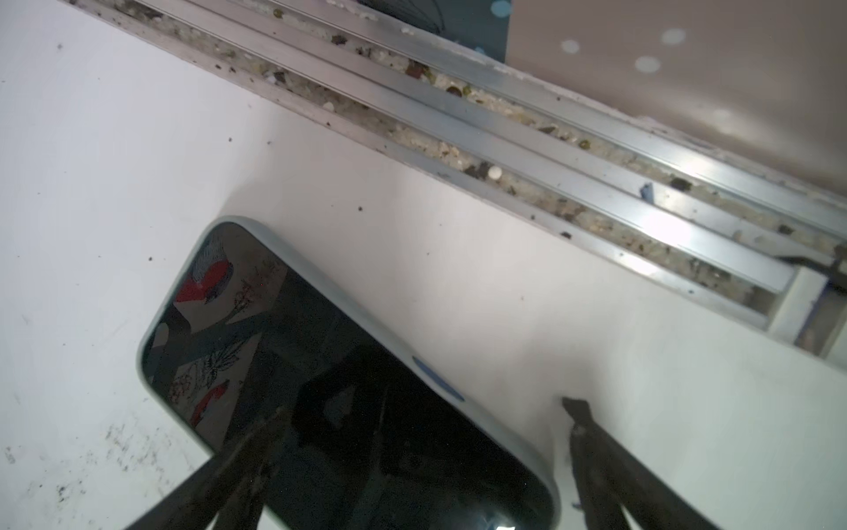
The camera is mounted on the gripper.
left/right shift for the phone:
0.7cm to the left
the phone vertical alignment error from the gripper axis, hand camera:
1.0cm down
